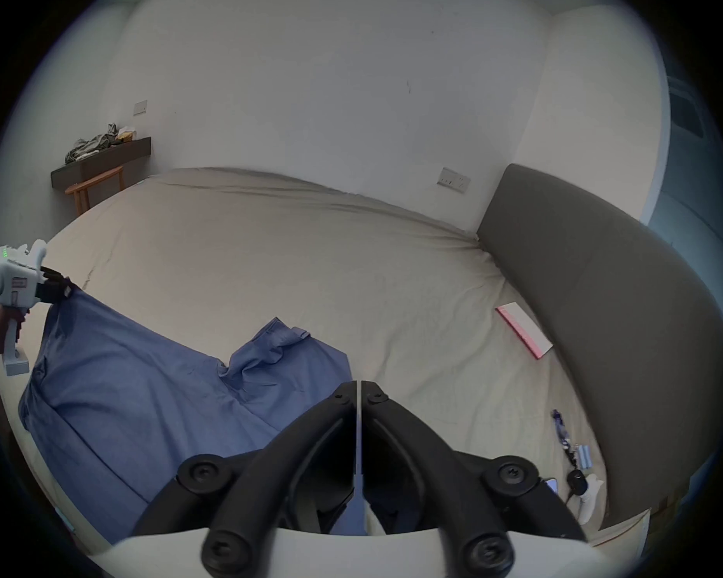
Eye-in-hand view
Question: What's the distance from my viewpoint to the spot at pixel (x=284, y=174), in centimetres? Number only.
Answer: 106.4

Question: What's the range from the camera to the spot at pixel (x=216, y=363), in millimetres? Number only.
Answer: 272

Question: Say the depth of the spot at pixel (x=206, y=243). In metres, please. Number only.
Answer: 0.480

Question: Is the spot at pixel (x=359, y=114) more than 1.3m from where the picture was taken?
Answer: No

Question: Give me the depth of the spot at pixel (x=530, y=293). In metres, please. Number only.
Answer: 0.691

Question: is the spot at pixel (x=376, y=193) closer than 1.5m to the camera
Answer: Yes

